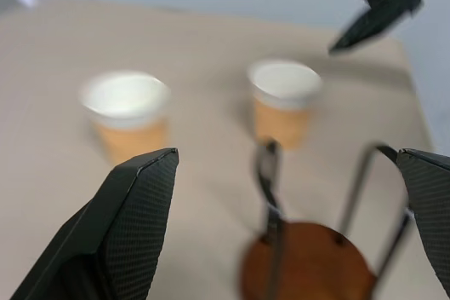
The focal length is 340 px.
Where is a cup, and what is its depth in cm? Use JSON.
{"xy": [117, 121], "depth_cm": 29.2}
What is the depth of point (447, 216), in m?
0.076
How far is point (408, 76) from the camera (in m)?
0.504
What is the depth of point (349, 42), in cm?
22.8
